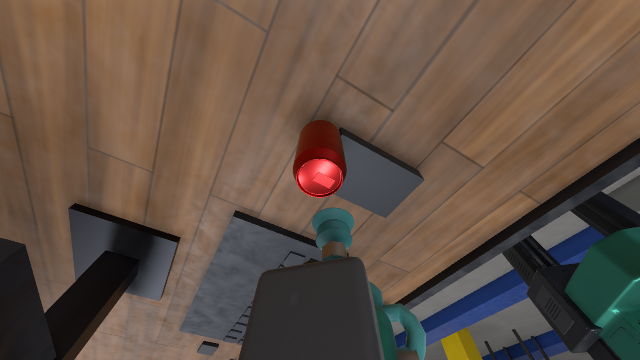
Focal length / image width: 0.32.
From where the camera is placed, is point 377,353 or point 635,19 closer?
point 377,353

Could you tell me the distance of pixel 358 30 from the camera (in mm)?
278

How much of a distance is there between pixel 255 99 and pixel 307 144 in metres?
0.123

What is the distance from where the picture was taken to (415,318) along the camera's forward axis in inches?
3.16

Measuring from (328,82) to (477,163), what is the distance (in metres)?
0.288

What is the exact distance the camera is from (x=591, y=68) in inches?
11.80

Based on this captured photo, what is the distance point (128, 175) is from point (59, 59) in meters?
0.185

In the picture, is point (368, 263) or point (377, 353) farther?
point (368, 263)

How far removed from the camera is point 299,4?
264 mm

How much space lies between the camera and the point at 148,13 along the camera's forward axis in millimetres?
270

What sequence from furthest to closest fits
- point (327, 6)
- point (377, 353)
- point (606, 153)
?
point (606, 153) > point (327, 6) > point (377, 353)

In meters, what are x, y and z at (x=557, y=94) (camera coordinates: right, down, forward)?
(0.338, -0.122, 0.319)

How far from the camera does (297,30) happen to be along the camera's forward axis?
0.914 ft

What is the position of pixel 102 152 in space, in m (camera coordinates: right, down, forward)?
(-0.366, -0.046, 0.377)

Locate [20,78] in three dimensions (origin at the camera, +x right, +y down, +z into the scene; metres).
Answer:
(-0.418, -0.141, 0.313)

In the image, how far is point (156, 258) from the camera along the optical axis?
0.515 meters

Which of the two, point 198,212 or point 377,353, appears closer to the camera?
point 377,353

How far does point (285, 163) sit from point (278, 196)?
0.247ft

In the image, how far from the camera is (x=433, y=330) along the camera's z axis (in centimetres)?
250.2

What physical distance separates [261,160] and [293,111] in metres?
0.104

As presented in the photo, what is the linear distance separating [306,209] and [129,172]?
1.064 feet

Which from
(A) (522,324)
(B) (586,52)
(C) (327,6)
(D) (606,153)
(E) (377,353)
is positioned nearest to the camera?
(E) (377,353)

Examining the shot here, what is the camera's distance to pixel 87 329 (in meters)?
0.407
